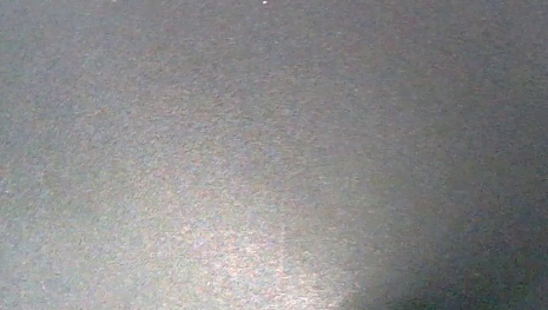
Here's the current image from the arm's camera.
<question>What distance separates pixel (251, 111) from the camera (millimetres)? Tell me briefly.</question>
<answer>Pixel (251, 111) sits about 133 mm away.</answer>
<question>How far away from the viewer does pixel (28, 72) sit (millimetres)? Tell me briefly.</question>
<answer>Pixel (28, 72) sits about 158 mm away.</answer>
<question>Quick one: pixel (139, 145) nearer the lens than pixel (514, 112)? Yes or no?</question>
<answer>No.</answer>
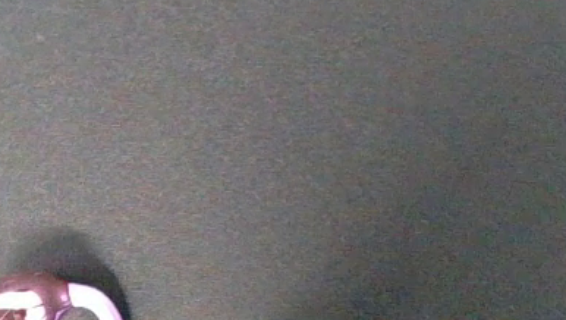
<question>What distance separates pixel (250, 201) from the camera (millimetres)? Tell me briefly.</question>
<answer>Pixel (250, 201) sits about 114 mm away.</answer>
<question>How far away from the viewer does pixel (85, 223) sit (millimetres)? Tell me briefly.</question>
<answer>Pixel (85, 223) sits about 119 mm away.</answer>
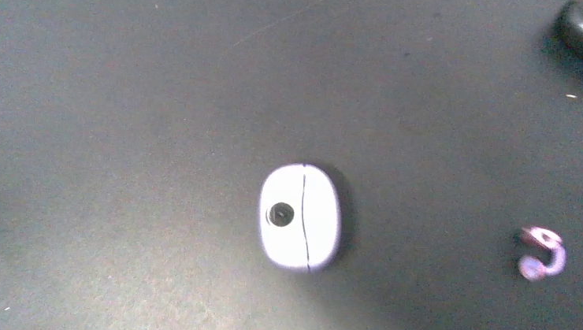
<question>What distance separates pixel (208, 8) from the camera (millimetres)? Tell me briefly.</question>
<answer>Pixel (208, 8) sits about 264 mm away.</answer>
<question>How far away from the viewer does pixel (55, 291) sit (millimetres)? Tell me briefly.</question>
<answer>Pixel (55, 291) sits about 208 mm away.</answer>
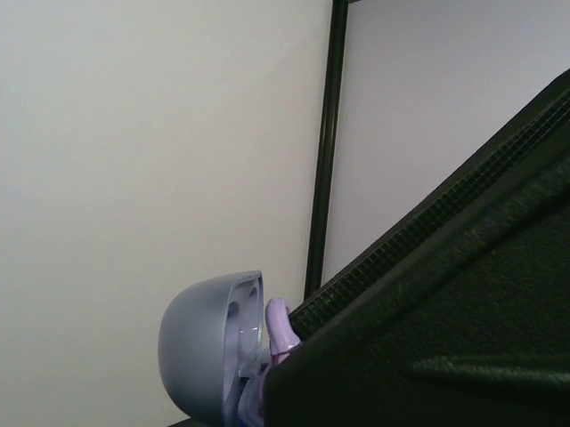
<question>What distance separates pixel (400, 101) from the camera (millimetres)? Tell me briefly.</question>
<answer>Pixel (400, 101) sits about 795 mm away.</answer>
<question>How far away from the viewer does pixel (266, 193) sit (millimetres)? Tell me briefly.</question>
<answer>Pixel (266, 193) sits about 813 mm away.</answer>
